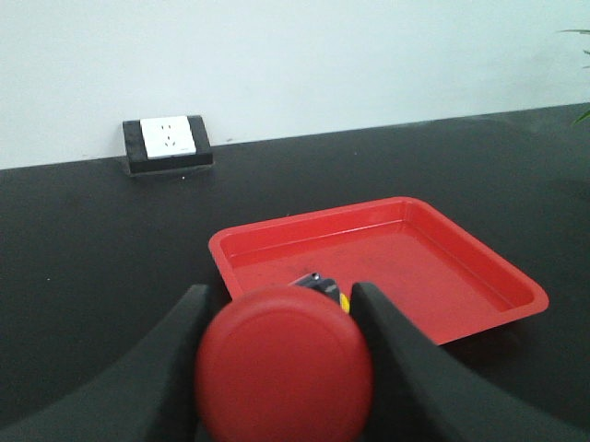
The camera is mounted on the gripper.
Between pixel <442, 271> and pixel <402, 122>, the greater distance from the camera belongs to pixel <402, 122>.
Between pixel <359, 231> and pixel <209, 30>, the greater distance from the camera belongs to pixel <209, 30>.
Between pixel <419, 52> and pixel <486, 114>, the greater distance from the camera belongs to pixel <486, 114>.
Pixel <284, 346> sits 8 centimetres from the camera.
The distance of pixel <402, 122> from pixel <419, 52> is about 16 centimetres.
